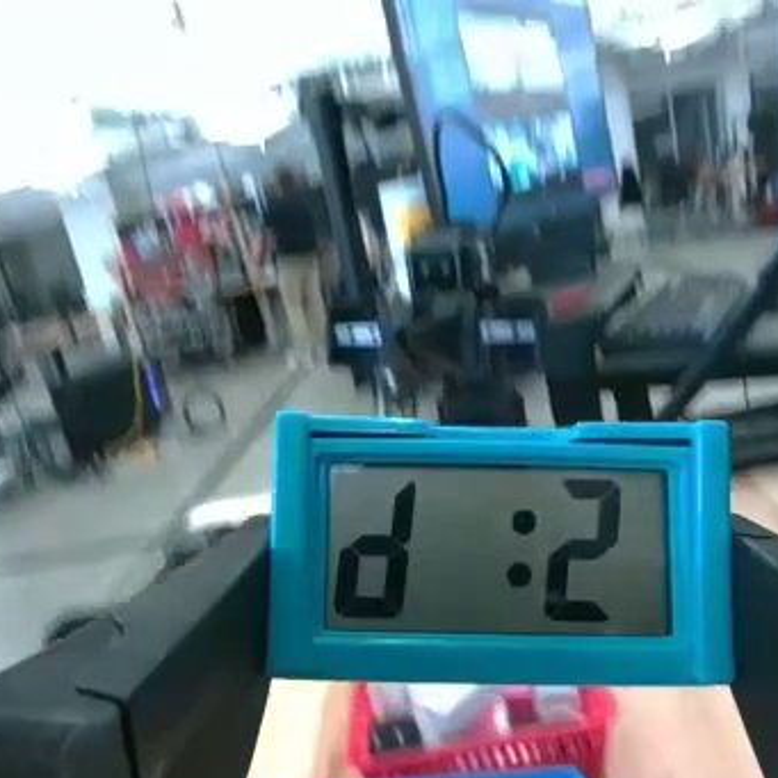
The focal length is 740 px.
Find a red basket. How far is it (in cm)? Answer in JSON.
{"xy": [541, 744], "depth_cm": 39.7}
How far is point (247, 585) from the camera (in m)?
0.088
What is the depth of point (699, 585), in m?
0.093
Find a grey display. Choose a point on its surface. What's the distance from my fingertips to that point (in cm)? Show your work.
Where the fingertips would meet: pixel (497, 547), depth ≈ 11.0 cm
Grey display: pixel (475, 548), depth ≈ 9.5 cm
Forward = object depth − fingertip depth = 9.5 − 11.0 = -1.5 cm
Right of the fingertips ≈ -0.4 cm
Down from the fingertips ≈ -0.2 cm
Distance = √(forward² + right² + down²) = √((-1.5)² + (-0.4)² + (-0.2)²) = 1.6 cm
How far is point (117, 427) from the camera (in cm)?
383.2
